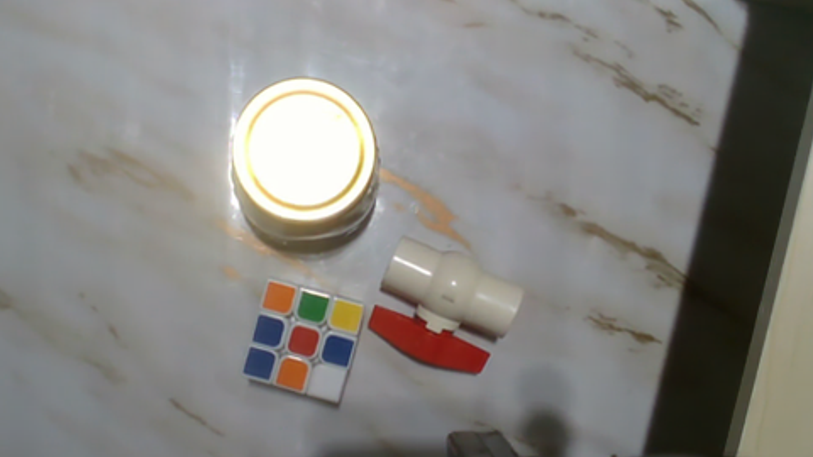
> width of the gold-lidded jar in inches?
2.8 in
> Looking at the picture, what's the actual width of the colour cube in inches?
2.1 in
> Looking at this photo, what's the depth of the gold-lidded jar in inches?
14.7 in
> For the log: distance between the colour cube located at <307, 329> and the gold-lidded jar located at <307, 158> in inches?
3.6 in
